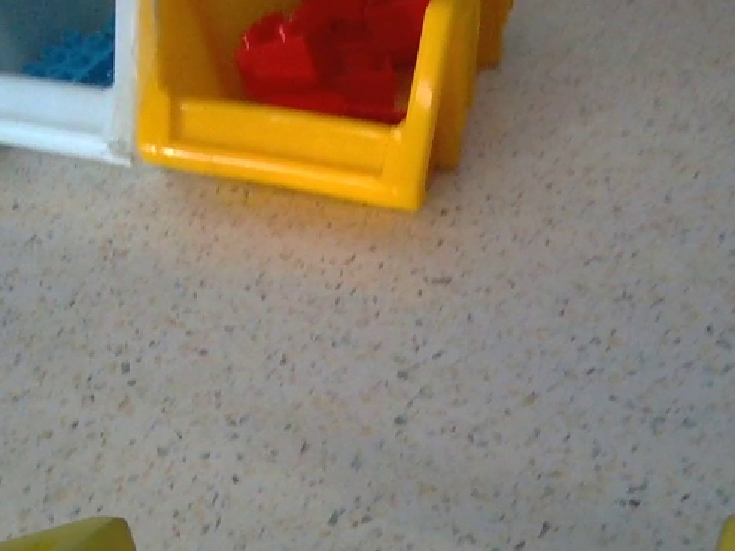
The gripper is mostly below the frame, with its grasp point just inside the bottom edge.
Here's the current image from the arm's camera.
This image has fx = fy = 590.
Operator: I need the approach-axis distance from the fingertips to the blue lego at pixel (81, 57).
Robot: 10.2 inches
Operator: How far is the yellow bin at pixel (197, 124) from me, looking through this camera?
Robot: 8.9 inches
Operator: Sideways move to line up with the blue lego at pixel (81, 57), please.
Robot: left: 6.8 inches
Operator: Before grasping the yellow bin at pixel (197, 124), should you move the gripper right? Yes or no?
Robot: no
